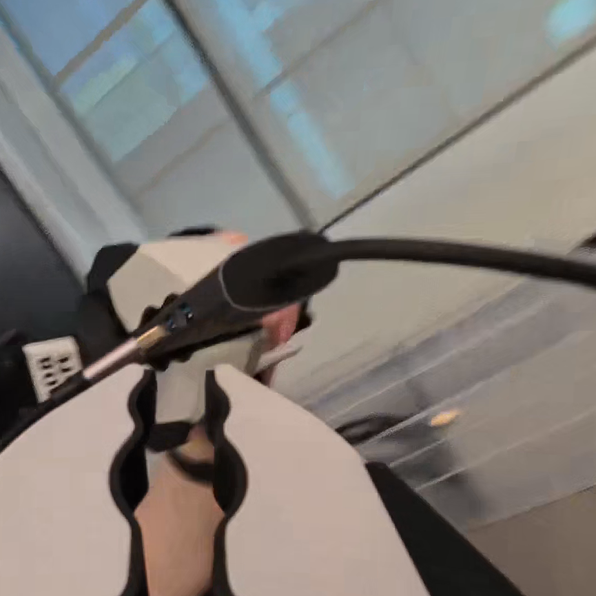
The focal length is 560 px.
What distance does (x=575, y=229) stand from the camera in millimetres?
2964

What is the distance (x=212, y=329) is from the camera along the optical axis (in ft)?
0.493

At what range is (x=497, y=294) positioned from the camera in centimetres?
55.5

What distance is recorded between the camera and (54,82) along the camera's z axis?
2.886 m

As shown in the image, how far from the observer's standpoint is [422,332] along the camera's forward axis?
55.6 cm

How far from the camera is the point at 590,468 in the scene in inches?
15.00

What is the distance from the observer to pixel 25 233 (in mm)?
1432

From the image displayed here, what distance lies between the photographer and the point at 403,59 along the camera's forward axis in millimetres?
2932
